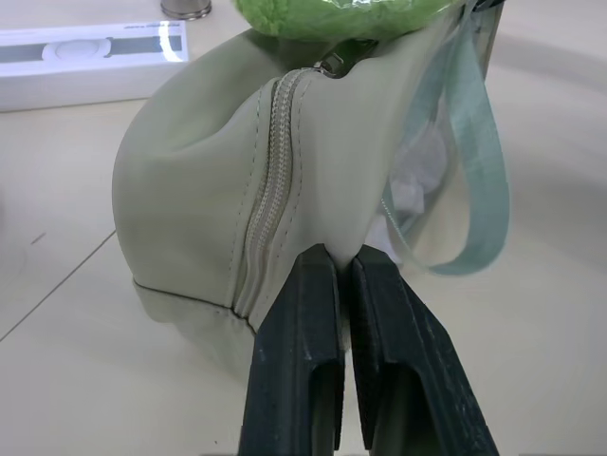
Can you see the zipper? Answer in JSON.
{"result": true}

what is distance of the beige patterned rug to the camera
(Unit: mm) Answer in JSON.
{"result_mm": null}

